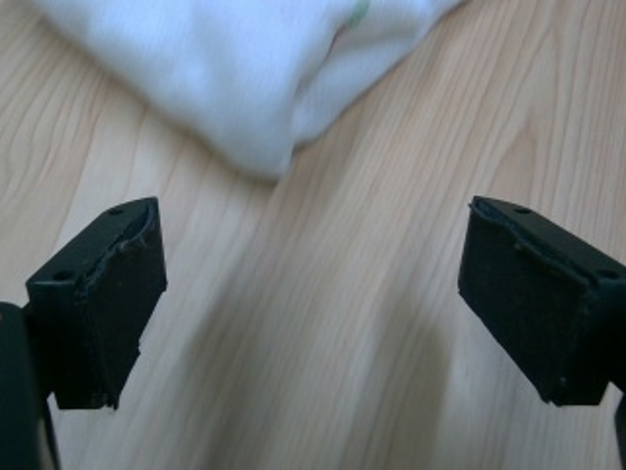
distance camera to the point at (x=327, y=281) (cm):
12.1
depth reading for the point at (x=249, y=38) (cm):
11.7
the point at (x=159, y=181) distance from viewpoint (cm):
13.2
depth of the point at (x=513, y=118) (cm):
14.8
